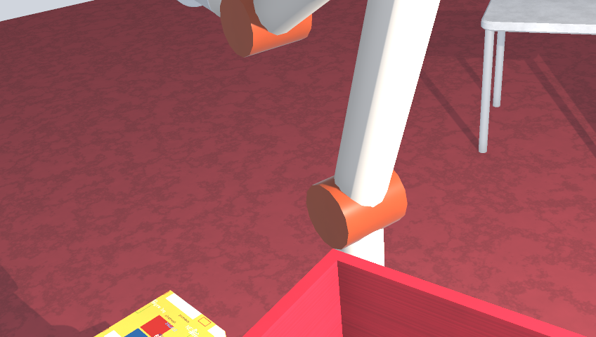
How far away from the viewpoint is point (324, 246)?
184.4cm

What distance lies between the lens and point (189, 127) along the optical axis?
261.0 cm

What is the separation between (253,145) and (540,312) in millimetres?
1226

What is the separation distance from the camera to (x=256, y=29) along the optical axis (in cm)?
61.7

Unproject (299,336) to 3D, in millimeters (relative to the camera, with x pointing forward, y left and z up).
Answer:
(490, -1, -127)

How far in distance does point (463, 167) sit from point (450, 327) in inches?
68.45

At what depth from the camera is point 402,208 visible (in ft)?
1.967

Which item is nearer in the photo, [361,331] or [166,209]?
[361,331]

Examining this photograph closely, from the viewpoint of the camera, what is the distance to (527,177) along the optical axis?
81.13 inches

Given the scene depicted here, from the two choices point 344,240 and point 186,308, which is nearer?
point 186,308

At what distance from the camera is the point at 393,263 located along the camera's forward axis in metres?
1.748

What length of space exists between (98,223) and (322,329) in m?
1.662

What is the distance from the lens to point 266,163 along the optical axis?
2295 millimetres

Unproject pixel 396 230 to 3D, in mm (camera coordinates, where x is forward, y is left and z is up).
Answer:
(1877, -285, -179)

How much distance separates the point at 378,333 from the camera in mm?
523

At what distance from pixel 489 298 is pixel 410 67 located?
1.255m

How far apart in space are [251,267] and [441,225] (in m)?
0.561

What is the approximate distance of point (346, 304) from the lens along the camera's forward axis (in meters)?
0.531

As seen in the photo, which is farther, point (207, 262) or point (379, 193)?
point (207, 262)

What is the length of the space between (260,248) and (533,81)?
1502mm

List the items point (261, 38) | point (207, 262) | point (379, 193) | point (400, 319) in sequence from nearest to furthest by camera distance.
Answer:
point (400, 319), point (379, 193), point (261, 38), point (207, 262)

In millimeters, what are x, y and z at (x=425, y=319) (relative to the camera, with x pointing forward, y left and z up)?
(484, -95, -113)

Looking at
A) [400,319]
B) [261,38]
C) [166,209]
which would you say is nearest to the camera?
[400,319]
